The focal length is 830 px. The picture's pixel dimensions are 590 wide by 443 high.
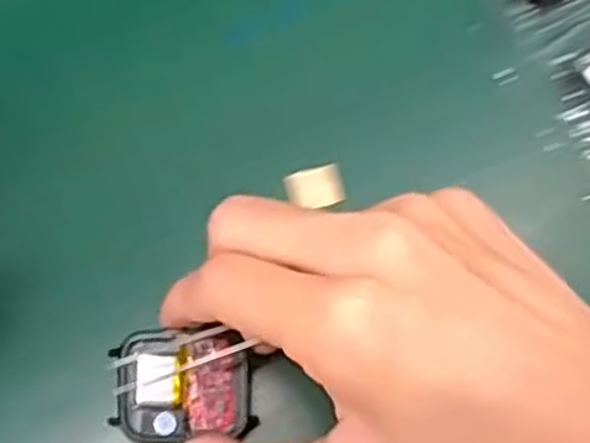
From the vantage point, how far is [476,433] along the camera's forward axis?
0.217m

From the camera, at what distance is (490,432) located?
0.710 feet

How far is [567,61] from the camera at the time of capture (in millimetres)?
330

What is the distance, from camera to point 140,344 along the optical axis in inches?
10.93

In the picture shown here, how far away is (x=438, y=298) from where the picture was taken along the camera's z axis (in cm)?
21.5

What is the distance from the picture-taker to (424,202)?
0.243 m

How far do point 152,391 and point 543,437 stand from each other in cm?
12.7

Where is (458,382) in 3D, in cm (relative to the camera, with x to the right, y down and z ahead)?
(4.2, 4.2, 21.3)

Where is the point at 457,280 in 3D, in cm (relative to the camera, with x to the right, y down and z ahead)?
(4.3, 1.6, 22.2)

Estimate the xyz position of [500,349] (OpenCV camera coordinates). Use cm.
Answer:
(5.5, 3.4, 21.9)

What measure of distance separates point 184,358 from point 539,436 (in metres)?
0.119

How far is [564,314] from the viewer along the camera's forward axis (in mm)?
240

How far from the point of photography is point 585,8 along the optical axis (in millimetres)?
334

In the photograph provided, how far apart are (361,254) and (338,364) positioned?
1.21 inches

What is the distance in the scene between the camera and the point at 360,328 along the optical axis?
0.207m
